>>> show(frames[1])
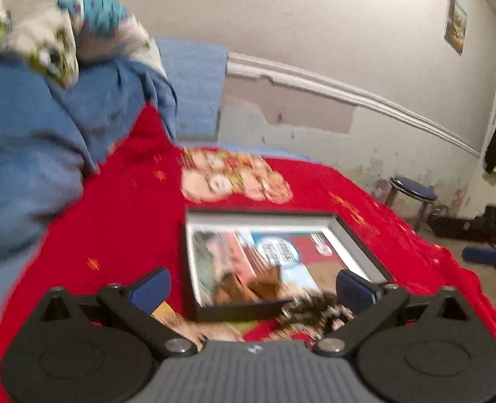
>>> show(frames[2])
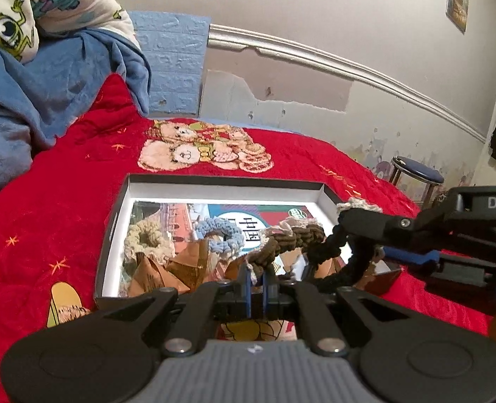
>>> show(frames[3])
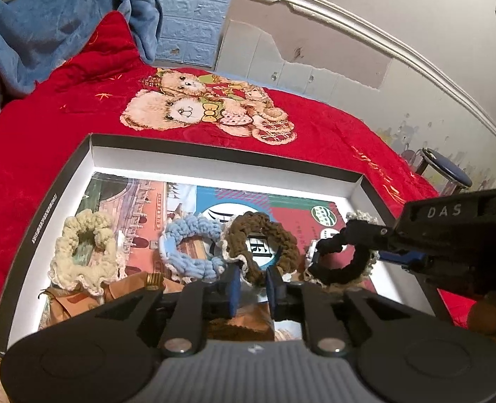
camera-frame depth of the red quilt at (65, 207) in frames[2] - 30 cm
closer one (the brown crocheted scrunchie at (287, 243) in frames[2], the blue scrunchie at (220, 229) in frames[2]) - the brown crocheted scrunchie
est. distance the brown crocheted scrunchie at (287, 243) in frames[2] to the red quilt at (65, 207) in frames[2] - 32 cm
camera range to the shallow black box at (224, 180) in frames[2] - 39 cm
